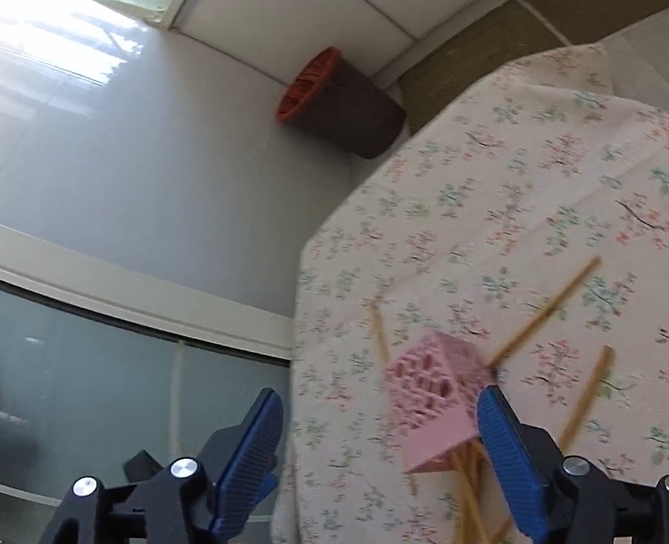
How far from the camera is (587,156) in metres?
0.28

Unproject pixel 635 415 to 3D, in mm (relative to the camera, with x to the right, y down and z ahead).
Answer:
(219, 103, 188)

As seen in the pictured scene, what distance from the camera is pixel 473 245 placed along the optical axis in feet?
1.22

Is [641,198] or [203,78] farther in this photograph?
[203,78]

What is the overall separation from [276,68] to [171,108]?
417 millimetres

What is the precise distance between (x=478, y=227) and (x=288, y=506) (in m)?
0.46

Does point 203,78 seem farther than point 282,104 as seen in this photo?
No

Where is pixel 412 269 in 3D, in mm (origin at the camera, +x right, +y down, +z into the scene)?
(93, -3, 433)

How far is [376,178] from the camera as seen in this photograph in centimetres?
53.8

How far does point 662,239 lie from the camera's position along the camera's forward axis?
206mm

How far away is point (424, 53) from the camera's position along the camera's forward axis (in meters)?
1.00

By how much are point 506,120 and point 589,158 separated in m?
0.12

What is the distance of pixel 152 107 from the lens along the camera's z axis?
0.75 metres

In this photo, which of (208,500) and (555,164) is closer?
(208,500)

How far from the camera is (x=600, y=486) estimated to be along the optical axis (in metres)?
0.06

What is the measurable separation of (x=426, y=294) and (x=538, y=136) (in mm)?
220

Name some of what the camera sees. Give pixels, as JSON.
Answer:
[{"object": "holder", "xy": [436, 404]}]

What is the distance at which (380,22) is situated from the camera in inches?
35.50
